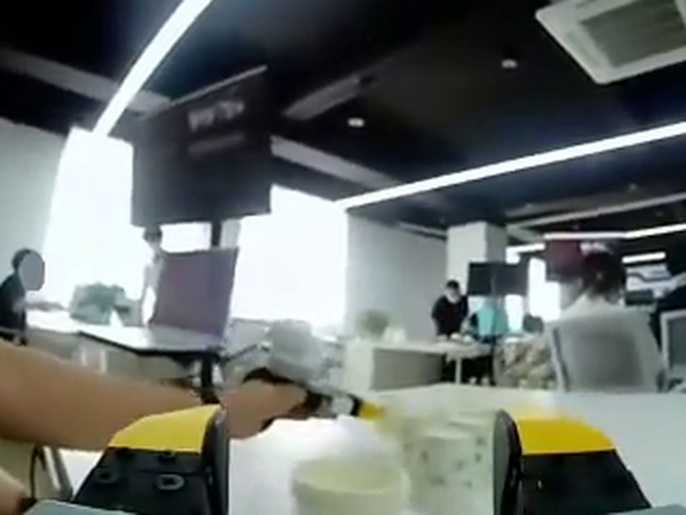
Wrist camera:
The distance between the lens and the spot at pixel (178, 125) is 1.22 metres.
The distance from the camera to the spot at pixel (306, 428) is 0.78 metres.
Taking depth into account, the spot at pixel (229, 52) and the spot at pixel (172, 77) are 0.77 metres apart.
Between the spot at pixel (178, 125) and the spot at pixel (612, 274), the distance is 1.66 metres.
